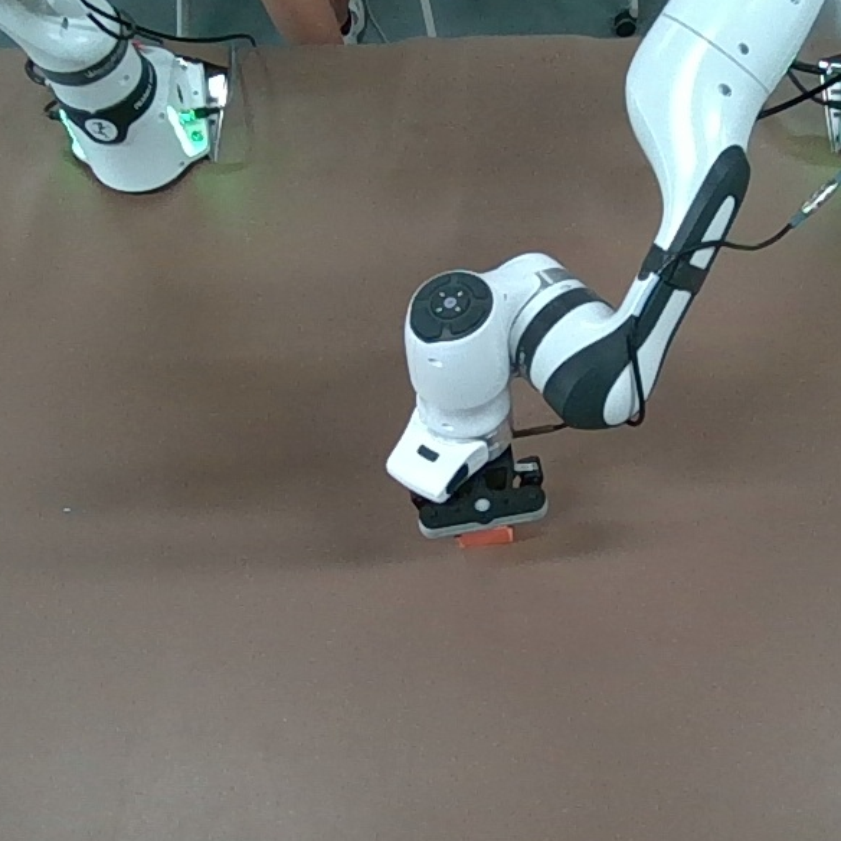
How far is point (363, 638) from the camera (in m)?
1.07
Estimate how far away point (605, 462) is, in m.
1.15
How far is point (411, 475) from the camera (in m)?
0.86
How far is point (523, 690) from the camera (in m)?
1.05
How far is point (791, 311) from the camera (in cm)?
121.1
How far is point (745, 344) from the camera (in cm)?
119.7
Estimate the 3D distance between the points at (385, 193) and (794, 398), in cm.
60.5
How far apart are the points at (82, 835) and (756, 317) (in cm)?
98.2
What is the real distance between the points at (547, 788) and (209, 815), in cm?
36.1
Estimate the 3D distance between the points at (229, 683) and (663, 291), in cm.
65.1
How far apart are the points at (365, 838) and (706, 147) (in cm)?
75.4
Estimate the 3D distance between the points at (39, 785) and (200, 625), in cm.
23.2
